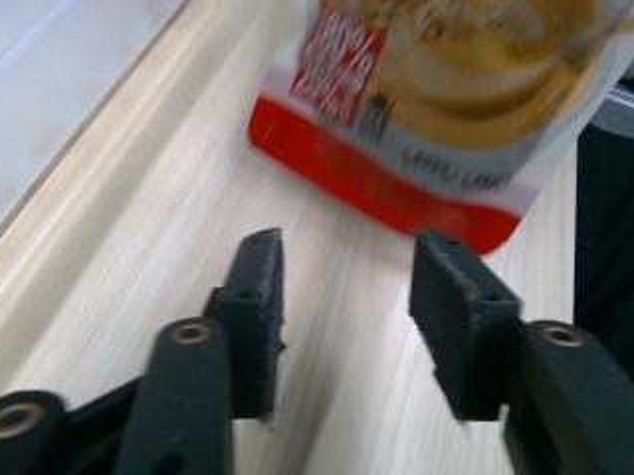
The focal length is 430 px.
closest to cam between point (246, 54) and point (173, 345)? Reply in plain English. Of point (246, 54) and point (173, 345), the shallower in depth is point (173, 345).
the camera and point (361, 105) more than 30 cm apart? No
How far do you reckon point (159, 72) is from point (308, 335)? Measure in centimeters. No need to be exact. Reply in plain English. Measured point to point, point (159, 72) and point (308, 335) are 13 cm apart.
